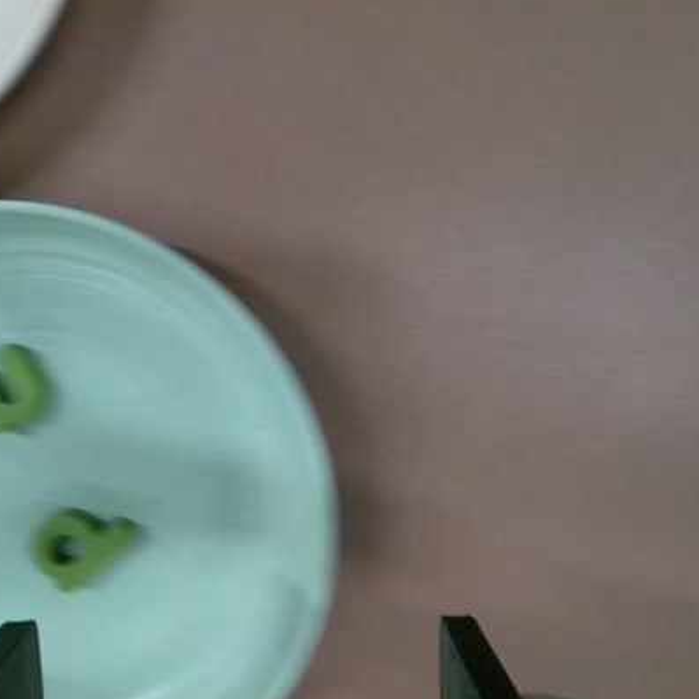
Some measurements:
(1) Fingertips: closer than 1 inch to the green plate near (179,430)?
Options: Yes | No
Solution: No
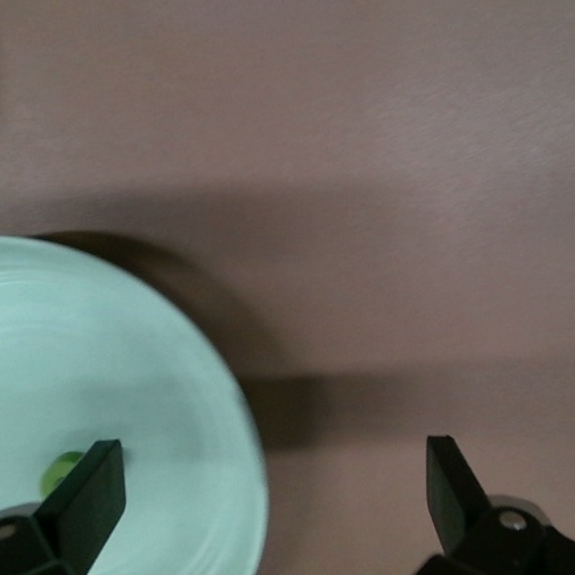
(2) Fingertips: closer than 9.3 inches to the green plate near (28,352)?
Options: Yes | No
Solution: Yes
